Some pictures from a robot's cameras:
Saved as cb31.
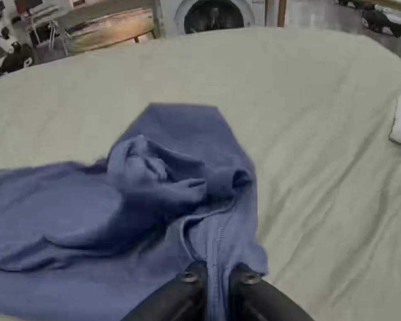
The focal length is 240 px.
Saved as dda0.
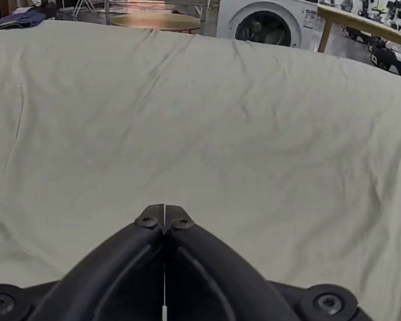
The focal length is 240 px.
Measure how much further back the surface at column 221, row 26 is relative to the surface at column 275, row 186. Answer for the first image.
0.969 m.
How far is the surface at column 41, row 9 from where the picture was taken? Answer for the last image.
2.415 m.
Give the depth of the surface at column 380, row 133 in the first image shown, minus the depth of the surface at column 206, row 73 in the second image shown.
-0.187 m.
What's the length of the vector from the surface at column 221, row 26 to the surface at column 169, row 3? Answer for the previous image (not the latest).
0.336 m.
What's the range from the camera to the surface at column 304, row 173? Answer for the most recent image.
0.316 m.
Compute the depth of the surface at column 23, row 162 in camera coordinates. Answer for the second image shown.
0.251 m.
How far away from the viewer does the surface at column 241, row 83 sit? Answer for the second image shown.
0.492 m.
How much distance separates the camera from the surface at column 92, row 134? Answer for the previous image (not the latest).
0.416 m.
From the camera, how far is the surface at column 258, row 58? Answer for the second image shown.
0.635 m.
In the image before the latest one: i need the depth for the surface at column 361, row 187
0.264 m.
